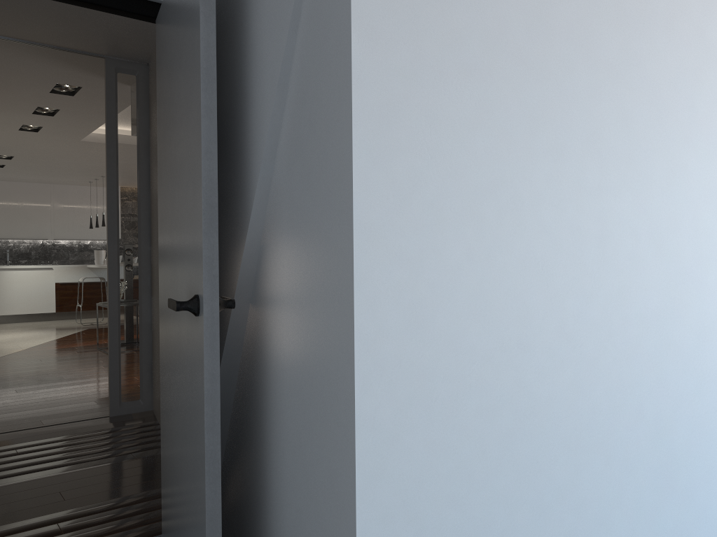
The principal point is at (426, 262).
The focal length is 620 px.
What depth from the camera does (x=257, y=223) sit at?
1.74m

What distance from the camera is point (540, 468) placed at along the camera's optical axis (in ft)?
4.69

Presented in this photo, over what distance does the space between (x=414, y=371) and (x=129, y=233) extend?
3.77m

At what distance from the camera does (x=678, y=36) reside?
1681 millimetres

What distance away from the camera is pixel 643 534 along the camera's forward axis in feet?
5.29

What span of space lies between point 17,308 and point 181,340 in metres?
10.8

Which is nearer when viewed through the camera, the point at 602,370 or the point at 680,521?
the point at 602,370

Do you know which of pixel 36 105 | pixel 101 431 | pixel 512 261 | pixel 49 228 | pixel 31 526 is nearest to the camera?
pixel 512 261

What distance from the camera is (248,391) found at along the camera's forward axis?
193 centimetres

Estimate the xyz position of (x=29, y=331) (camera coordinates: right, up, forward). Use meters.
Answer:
(-6.06, -1.06, 9.41)

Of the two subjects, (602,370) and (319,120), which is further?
(602,370)

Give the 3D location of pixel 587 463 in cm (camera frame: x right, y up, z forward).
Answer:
(40, -49, 151)

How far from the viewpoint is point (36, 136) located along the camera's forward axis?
7.00 m

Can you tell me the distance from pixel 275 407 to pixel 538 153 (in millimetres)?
962

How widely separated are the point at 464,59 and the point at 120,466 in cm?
297

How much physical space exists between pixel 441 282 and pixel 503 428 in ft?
1.21

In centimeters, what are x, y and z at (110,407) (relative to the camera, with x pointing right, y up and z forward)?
(-219, -101, 428)

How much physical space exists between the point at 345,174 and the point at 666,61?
39.0 inches

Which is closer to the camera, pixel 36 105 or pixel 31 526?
pixel 31 526

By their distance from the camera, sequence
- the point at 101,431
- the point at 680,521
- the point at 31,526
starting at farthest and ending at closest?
the point at 101,431, the point at 31,526, the point at 680,521

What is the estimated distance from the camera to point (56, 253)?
460 inches

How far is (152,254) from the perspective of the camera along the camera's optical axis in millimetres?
4306

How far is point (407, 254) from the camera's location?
125 centimetres
